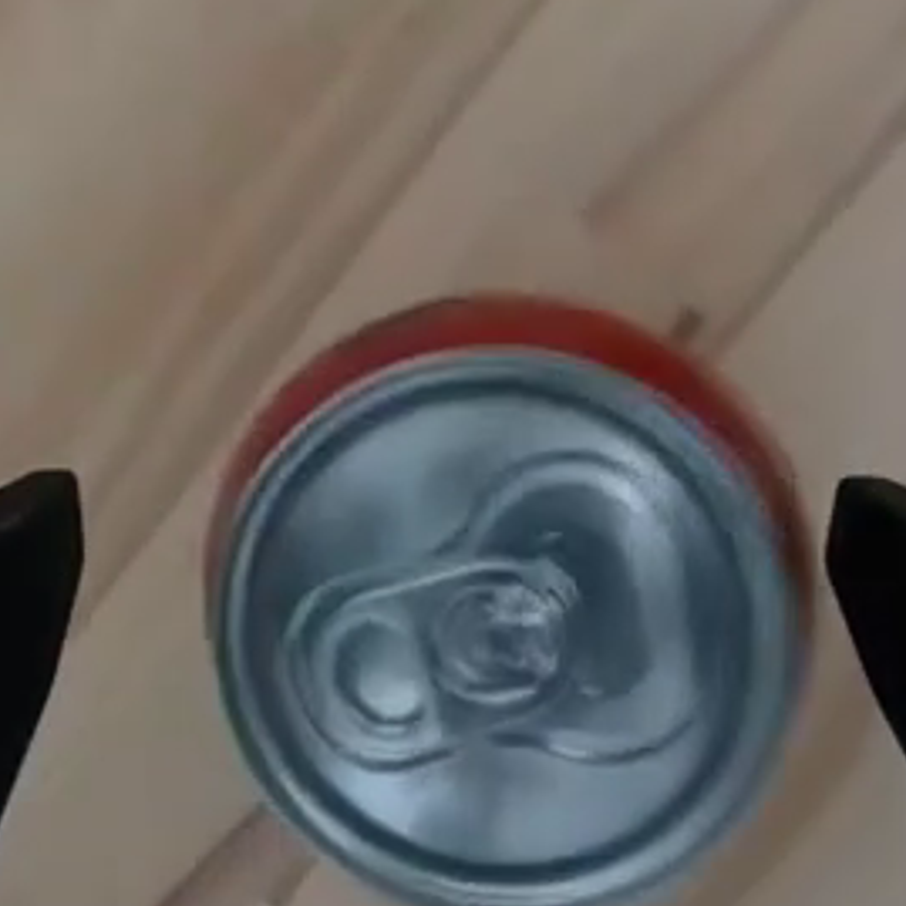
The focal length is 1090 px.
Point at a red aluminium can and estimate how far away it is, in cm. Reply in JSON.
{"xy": [506, 550], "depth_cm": 9.8}
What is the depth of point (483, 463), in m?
0.100
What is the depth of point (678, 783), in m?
0.095
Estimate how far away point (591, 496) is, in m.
0.098
